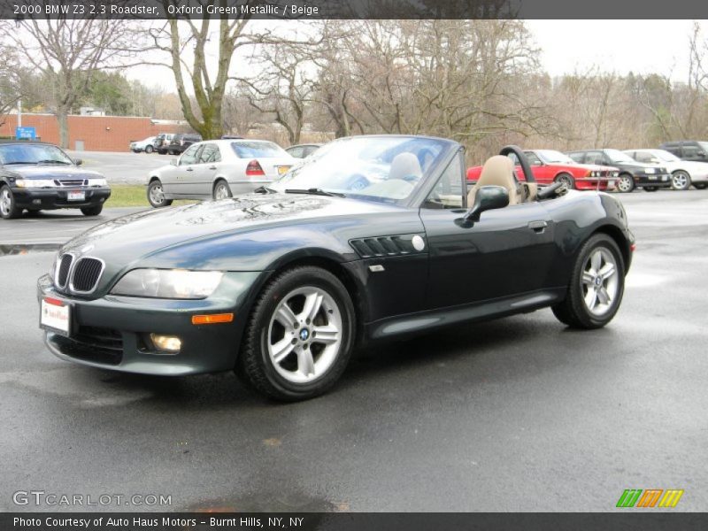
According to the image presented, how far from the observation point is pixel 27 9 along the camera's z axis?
32531 mm

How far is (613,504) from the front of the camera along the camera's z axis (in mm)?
3055

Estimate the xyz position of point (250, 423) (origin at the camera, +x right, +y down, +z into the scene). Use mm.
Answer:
(-525, 798, 3898)

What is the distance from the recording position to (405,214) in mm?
4770

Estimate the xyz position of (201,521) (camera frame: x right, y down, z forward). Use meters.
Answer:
(-0.57, 0.95, 2.87)

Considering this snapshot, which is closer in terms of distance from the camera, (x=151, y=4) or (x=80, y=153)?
(x=151, y=4)

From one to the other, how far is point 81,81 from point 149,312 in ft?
145

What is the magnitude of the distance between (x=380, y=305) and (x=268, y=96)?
1108 inches

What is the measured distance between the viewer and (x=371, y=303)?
176 inches

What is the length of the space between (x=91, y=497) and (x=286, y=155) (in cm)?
1445

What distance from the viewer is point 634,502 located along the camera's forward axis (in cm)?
309

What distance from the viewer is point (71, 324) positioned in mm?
4031

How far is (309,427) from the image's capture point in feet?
12.7

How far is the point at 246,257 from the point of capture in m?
3.98

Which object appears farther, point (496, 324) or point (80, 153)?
point (80, 153)

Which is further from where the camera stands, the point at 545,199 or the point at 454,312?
the point at 545,199

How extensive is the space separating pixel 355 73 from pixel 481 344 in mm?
22917

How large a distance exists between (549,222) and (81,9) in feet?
86.5

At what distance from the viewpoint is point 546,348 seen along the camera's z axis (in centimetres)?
552

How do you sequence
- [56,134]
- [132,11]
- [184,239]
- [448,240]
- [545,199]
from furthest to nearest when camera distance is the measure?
[56,134] → [132,11] → [545,199] → [448,240] → [184,239]

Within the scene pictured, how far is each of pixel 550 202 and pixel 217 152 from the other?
1255 cm

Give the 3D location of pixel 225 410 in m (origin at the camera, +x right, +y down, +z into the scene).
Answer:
(-0.68, 0.77, 4.09)

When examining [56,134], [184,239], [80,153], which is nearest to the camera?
[184,239]
